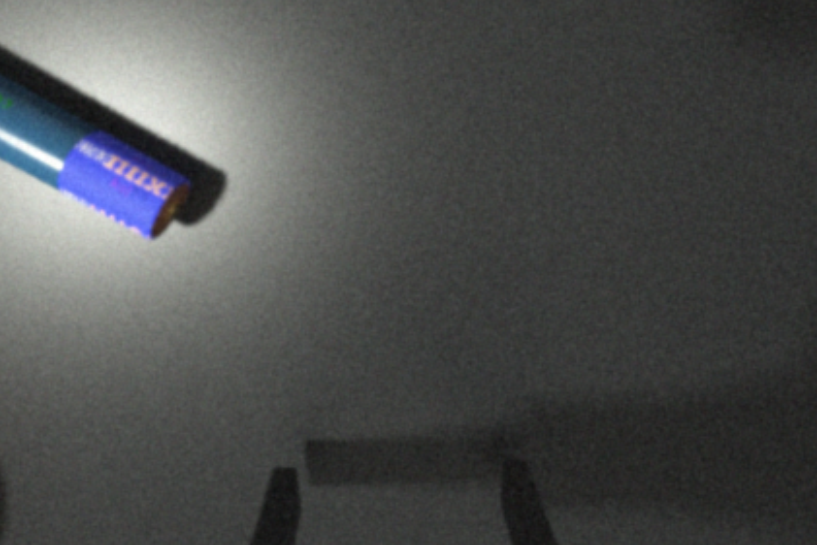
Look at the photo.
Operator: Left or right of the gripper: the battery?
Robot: Left.
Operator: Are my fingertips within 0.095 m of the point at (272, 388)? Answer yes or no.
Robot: Yes.
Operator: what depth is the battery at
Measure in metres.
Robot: Approximately 0.123 m.
